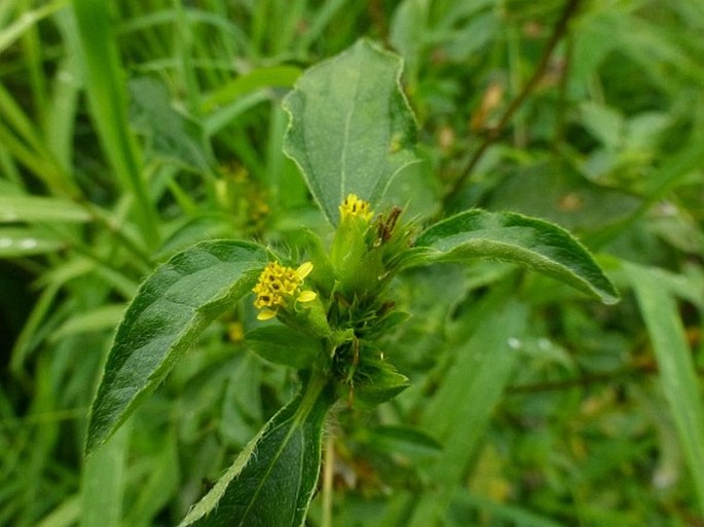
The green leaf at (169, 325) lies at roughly 14.8 cm from the camera.
